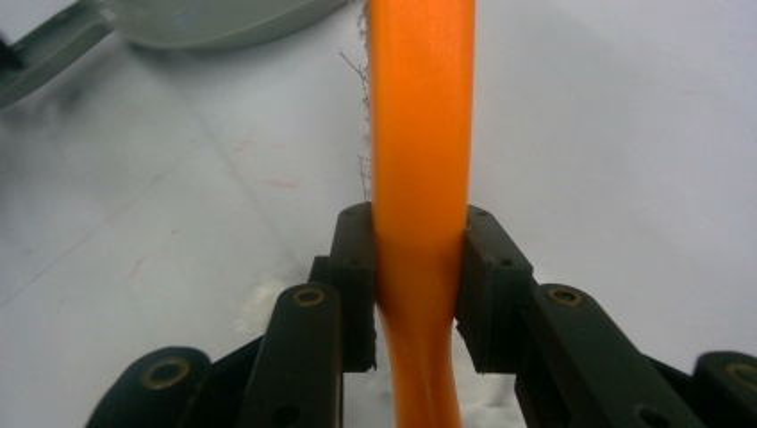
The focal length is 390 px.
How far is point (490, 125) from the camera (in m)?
0.202
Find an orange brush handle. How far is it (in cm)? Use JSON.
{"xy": [422, 29], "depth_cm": 7.8}
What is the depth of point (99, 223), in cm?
24.0
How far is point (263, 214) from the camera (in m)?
0.218
